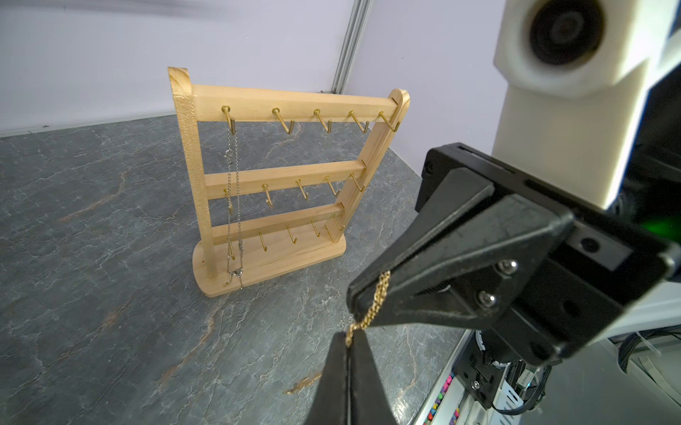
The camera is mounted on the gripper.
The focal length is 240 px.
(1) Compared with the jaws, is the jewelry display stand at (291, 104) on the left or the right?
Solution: left
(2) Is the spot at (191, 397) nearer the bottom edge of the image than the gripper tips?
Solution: yes
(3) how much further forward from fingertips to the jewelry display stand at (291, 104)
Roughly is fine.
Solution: 0.17 m
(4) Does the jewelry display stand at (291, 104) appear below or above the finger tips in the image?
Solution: above
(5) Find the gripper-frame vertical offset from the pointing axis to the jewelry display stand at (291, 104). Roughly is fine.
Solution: up: 0.07 m
